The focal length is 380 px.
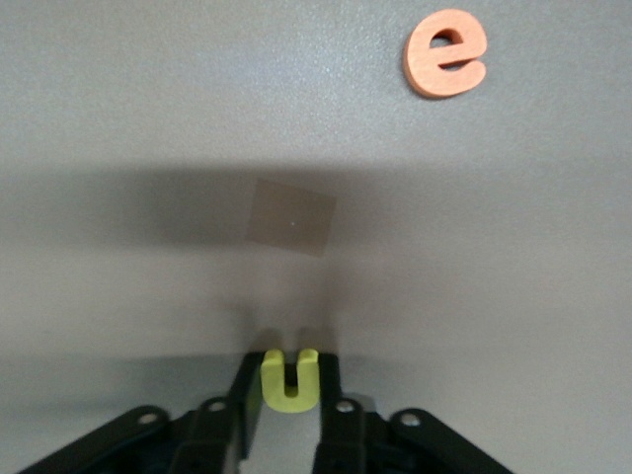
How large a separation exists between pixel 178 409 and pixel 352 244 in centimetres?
10.3

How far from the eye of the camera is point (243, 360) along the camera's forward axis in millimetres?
151

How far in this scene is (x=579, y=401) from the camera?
0.162m

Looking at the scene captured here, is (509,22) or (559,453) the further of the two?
(559,453)

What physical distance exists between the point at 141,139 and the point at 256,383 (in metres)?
0.100

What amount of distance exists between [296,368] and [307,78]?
0.364 ft

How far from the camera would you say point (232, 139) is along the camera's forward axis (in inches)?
5.31

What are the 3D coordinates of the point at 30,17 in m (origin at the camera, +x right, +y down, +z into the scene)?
(-0.095, -0.073, 0.125)

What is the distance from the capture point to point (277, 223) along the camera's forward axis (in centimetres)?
14.3

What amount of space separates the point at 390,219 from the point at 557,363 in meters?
0.095

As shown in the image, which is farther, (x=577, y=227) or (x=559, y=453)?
(x=559, y=453)

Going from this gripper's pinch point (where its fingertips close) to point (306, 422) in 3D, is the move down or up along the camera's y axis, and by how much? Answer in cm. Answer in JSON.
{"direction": "down", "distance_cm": 2.0}

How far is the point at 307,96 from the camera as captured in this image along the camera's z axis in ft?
0.431

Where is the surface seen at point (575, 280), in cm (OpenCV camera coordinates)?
(10.1, 1.7, 14.9)

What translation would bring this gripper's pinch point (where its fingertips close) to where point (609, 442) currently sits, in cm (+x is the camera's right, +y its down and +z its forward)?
(13.9, 3.0, 0.3)

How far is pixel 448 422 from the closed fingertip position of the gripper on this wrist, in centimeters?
7.0

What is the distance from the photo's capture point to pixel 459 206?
0.464ft

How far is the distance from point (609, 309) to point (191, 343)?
0.169 metres

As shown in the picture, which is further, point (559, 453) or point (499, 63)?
point (559, 453)

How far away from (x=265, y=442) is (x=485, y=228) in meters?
0.130

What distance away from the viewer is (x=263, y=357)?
15.3cm

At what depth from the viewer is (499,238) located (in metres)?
0.144

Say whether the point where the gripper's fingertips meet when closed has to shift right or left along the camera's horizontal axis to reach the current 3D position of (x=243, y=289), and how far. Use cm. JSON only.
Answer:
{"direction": "left", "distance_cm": 1.8}

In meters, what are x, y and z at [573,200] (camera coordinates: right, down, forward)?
(0.095, -0.014, 0.141)

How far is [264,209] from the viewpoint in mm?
141
